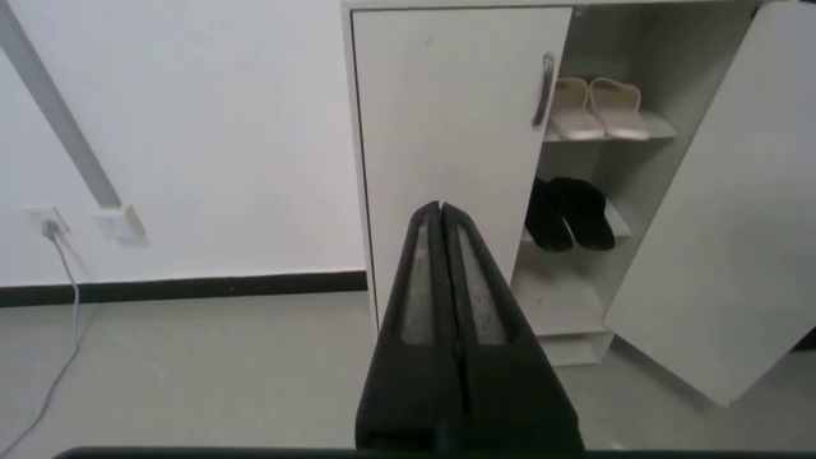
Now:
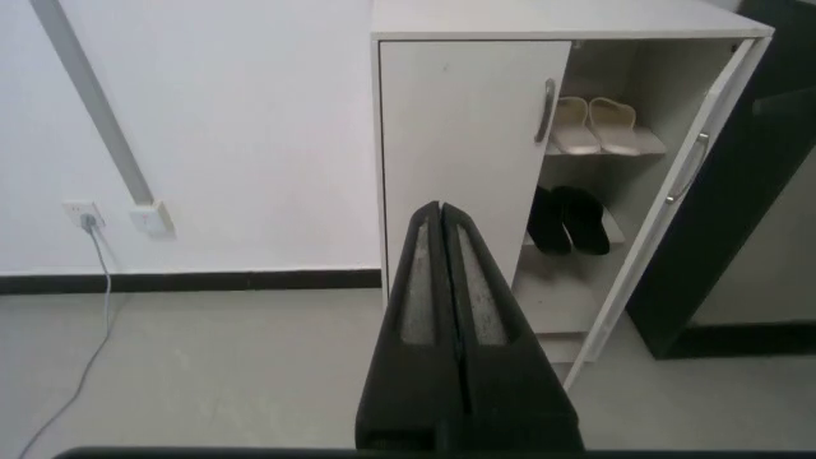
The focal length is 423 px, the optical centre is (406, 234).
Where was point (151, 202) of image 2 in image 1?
[117, 205]
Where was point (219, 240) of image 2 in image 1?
[195, 244]
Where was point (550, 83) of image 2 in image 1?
[548, 57]
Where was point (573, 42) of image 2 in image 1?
[574, 8]
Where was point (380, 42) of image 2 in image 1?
[353, 12]
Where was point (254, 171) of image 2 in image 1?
[228, 169]
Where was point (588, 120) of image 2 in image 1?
[589, 103]
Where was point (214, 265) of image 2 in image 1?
[191, 271]
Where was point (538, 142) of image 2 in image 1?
[536, 125]
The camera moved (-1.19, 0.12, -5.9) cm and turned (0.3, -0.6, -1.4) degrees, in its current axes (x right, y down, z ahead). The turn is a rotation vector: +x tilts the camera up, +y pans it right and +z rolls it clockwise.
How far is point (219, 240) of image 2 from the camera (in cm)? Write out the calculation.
In image 1: (195, 244)
Lens distortion: small
Without the rotation = (195, 244) rotated by (-0.3, 0.6, 1.4) degrees = (200, 241)
Shift in x = 200 - 219 = -19 px
Pixels from centre = 200 - 406 = -206 px
Depth = (focal length × move right - pixels from centre × move ahead) / shift = (423 × (-1.19) - (-206) × (-5.9)) / (-19) = (-503.37 - 1215.4) / (-19) = -1718.77 / (-19) = 90.5 cm
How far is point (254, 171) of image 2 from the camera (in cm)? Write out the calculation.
In image 1: (228, 169)
Lens distortion: small
Without the rotation = (228, 169) rotated by (-0.3, 0.6, 1.4) degrees = (235, 167)
Shift in x = 235 - 254 = -19 px
Pixels from centre = 235 - 406 = -171 px
Depth = (focal length × move right - pixels from centre × move ahead) / shift = (423 × (-1.19) - (-171) × (-5.9)) / (-19) = (-503.37 - 1008.9) / (-19) = -1512.27 / (-19) = 79.6 cm
